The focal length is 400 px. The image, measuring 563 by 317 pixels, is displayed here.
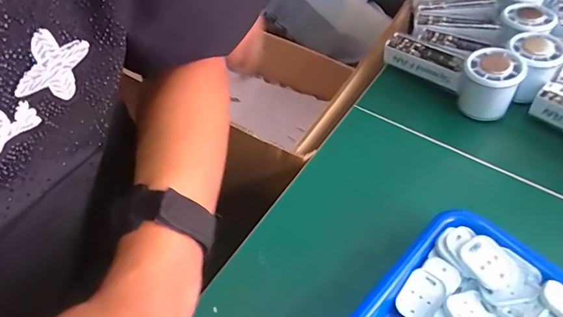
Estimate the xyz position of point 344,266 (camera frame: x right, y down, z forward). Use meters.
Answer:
(0.110, 0.188, 0.695)

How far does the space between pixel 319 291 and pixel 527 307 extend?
0.458 m

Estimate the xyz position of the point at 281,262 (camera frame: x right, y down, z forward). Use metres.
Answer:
(0.001, 0.193, 0.738)

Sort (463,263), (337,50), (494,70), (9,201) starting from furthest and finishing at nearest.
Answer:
(337,50) > (494,70) > (463,263) > (9,201)

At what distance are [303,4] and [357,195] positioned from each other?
0.437 meters

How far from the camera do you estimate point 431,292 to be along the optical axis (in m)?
0.312

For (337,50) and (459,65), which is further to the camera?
(337,50)

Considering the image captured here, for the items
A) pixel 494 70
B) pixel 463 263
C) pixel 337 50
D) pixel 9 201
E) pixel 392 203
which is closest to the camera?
pixel 9 201

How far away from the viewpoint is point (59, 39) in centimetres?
19.0

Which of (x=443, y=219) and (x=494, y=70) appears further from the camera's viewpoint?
(x=494, y=70)

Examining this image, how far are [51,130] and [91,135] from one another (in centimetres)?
2.5

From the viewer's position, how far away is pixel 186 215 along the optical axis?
0.807 feet

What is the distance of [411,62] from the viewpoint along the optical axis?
0.469 metres

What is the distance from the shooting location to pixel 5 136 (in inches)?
7.59

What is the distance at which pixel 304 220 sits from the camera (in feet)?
2.311

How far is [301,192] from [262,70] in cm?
33.4

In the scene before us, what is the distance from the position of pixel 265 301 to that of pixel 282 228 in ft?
0.481

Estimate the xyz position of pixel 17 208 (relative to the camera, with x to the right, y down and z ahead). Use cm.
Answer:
(-14.9, 2.8, 22.5)

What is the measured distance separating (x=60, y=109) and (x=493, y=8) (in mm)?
503

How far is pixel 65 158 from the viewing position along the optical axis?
0.234 m

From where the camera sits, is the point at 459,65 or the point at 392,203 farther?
the point at 392,203

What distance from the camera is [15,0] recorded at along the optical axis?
0.163m

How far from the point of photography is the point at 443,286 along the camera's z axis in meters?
0.313
